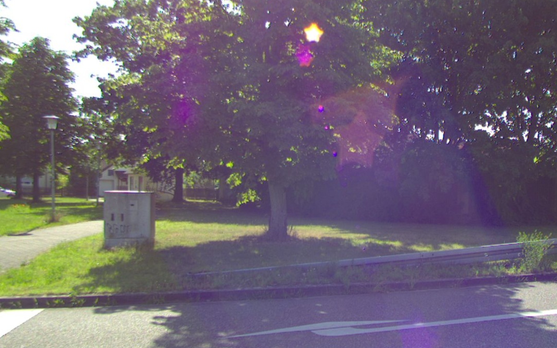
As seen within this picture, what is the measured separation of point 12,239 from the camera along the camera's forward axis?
1438 centimetres

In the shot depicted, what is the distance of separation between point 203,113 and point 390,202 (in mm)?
13709

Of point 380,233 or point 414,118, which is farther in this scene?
point 414,118

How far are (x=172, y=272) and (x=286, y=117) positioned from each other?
3904mm

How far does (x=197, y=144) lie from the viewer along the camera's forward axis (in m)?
12.1

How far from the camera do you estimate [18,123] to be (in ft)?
125

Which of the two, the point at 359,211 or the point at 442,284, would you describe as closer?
the point at 442,284

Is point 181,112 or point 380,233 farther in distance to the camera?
point 380,233

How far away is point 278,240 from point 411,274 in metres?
4.83

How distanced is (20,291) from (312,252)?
17.7 ft

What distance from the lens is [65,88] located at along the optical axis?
132 ft

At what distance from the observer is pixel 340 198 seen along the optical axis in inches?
954

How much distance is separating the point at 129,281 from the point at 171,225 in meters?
10.1

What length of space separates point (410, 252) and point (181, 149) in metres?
5.52

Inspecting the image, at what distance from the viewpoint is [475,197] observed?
22460mm

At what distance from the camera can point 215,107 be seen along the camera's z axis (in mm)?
11922

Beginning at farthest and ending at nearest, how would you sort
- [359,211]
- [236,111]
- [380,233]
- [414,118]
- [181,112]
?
[359,211] > [414,118] > [380,233] > [181,112] > [236,111]

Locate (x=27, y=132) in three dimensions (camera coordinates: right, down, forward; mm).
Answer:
(-16613, -2632, 37270)

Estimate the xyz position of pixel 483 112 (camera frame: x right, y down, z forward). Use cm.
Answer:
(924, -271, 2233)

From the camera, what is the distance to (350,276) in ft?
27.5

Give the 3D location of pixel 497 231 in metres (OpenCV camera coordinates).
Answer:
(7.36, 1.85, 16.43)

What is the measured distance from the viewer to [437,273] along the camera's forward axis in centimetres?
873

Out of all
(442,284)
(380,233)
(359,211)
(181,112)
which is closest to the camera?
(442,284)
